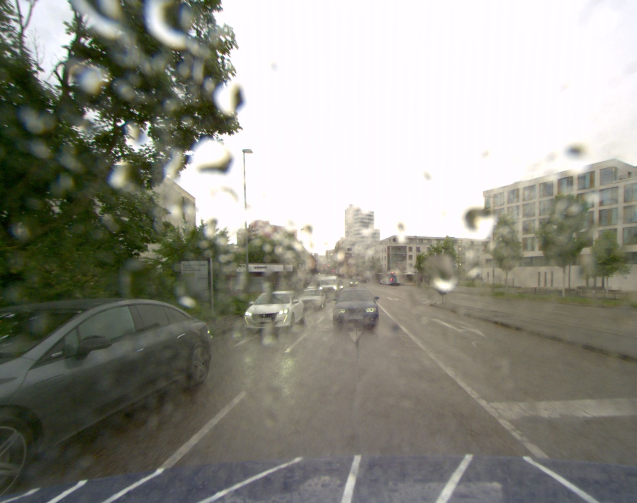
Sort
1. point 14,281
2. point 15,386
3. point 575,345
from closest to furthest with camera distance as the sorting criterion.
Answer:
point 15,386 → point 575,345 → point 14,281

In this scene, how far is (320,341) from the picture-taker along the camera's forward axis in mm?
9826

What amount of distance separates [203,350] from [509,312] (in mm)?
13960

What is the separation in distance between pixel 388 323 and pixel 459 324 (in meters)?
2.69

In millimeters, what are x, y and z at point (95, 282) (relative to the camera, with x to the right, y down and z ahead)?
(-5565, 868, 9127)

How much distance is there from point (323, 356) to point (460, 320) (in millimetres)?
7136

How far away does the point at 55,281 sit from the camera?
8.03 meters

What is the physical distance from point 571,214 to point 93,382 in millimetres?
28030

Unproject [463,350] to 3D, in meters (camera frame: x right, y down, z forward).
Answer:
(3.42, 2.32, 7.15)

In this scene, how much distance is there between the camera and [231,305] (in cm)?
1576

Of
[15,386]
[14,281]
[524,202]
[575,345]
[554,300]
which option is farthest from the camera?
[524,202]

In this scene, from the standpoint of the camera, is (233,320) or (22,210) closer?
(22,210)

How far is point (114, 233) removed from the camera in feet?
35.3

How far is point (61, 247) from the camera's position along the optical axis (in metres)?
8.18

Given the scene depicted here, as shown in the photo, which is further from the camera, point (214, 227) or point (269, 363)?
point (214, 227)

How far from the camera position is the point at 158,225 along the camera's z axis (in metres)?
12.8

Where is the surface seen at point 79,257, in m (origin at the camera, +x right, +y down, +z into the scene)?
(-6.06, 0.23, 9.39)

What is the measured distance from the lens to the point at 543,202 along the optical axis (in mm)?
58084

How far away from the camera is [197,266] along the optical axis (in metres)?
14.9

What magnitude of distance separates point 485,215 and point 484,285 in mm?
42048

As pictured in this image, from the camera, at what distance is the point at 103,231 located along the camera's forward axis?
10.9 metres

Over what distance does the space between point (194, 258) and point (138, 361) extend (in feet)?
42.9
